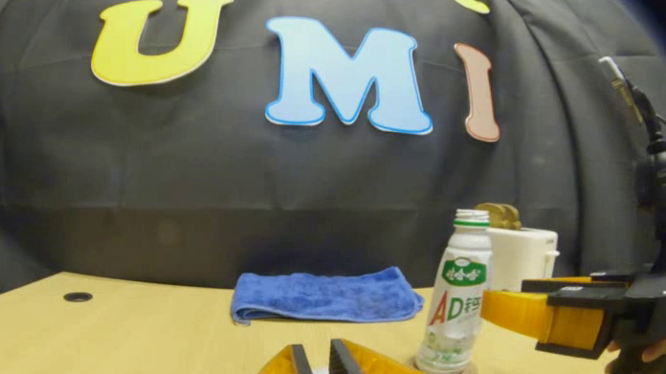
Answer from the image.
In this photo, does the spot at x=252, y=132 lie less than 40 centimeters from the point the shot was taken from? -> no
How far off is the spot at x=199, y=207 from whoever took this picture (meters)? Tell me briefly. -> The range from the camera to the spot at x=199, y=207 is 0.578 meters.
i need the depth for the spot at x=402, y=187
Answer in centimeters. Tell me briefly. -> Measured from the camera, the spot at x=402, y=187 is 69.3 centimeters away.
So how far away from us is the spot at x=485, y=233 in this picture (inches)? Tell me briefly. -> The spot at x=485, y=233 lies at roughly 11.3 inches from the camera.
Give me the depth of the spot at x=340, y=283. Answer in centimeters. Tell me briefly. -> The spot at x=340, y=283 sits 59.6 centimeters from the camera.
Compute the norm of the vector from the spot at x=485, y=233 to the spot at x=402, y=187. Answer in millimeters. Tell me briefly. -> The spot at x=402, y=187 lies at a distance from the spot at x=485, y=233 of about 410 millimeters.
